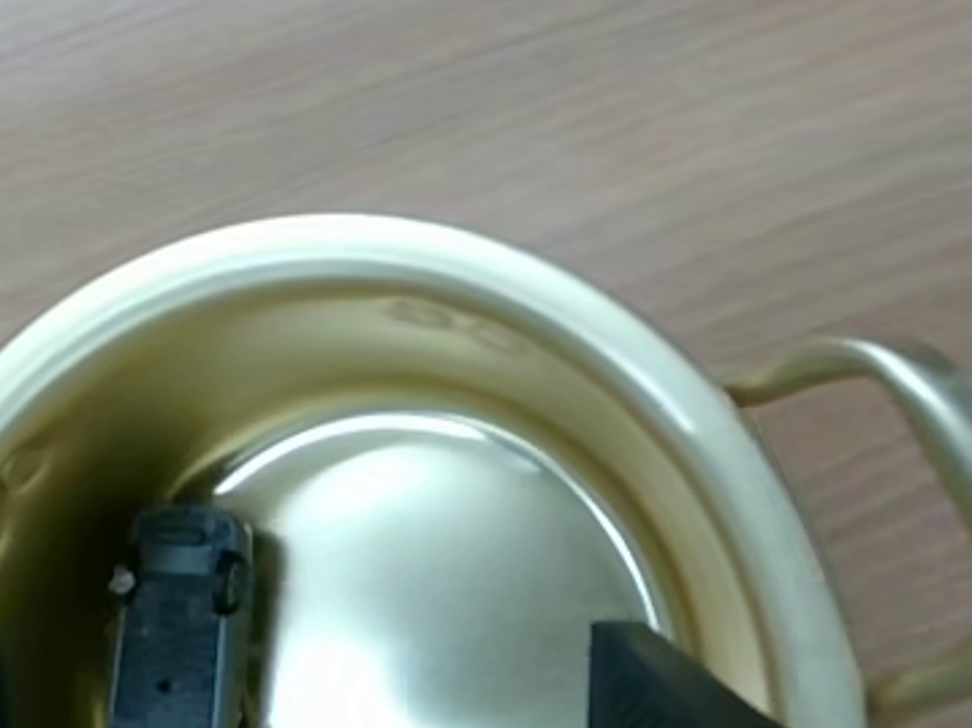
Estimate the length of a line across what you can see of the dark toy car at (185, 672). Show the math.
Actual size ~ 2.8 cm
Opposite edges: (113, 666), (246, 677)
Size in the image = sqrt((246 - 113)**2 + (677 - 666)**2) = 133 px
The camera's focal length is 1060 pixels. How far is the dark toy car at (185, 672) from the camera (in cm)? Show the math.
Depth = focal length * actual size / size in the image = 1060 * 2.8 / 133 = 22.3 cm
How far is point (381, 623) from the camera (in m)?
0.227
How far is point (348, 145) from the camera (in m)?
0.253
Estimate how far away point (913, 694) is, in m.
0.206
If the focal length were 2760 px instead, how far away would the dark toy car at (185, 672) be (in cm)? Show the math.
Depth = focal length * actual size / size in the image = 2760 * 2.8 / 133 = 58.1 cm
